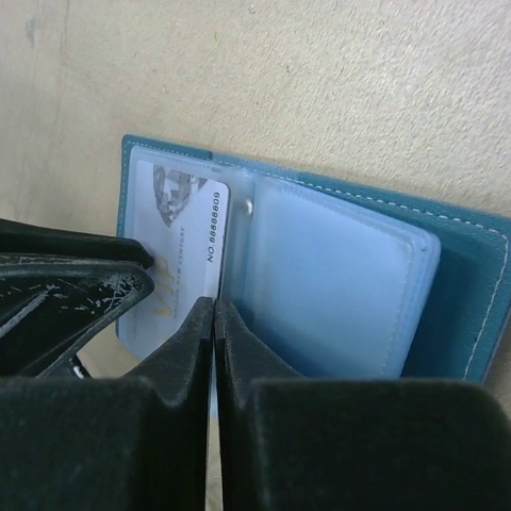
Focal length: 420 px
the white VIP credit card sideways correction: left: 0.012 m
forward gap from fingertips along the approach axis to the white VIP credit card: 0.028 m
